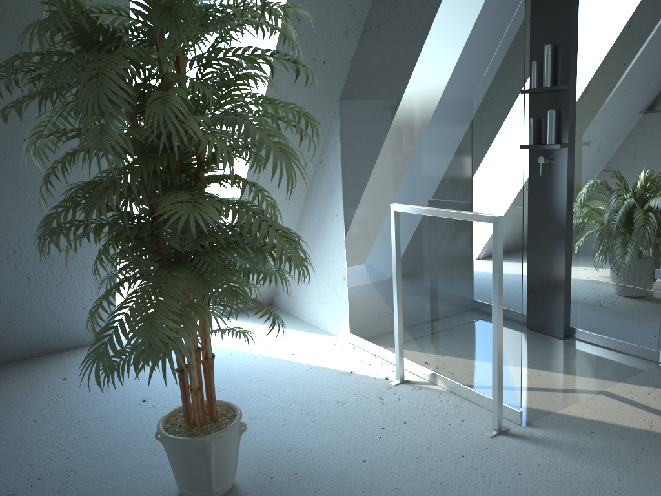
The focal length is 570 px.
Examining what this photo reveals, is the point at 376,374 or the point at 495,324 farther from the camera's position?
the point at 376,374

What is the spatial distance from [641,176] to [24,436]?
3032mm

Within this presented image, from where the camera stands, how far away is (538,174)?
317 cm

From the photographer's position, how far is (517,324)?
224 centimetres

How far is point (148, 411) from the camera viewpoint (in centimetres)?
259

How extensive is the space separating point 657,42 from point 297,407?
2318 millimetres

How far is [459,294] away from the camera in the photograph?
2486mm

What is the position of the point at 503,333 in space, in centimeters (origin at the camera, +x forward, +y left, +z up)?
(231, -70, -34)

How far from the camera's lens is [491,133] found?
221cm

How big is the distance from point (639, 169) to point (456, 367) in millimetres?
1310

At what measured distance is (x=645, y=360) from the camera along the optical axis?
112 inches

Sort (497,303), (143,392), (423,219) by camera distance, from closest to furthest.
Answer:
(497,303), (423,219), (143,392)

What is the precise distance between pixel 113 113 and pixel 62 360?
2.35 meters

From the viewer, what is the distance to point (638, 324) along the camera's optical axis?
9.44ft

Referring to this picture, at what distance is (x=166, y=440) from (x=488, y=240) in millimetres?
1409

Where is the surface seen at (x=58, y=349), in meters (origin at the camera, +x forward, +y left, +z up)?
(3.42, 1.62, -0.60)

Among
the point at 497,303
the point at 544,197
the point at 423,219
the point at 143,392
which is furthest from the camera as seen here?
the point at 544,197

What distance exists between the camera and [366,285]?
3.08 m

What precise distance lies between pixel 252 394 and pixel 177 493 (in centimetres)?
77

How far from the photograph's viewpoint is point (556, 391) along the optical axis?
2.58 metres

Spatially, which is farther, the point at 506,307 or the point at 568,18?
the point at 568,18

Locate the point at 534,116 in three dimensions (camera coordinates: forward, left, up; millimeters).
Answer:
(3144, -1118, 721)

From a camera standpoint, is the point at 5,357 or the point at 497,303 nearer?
the point at 497,303
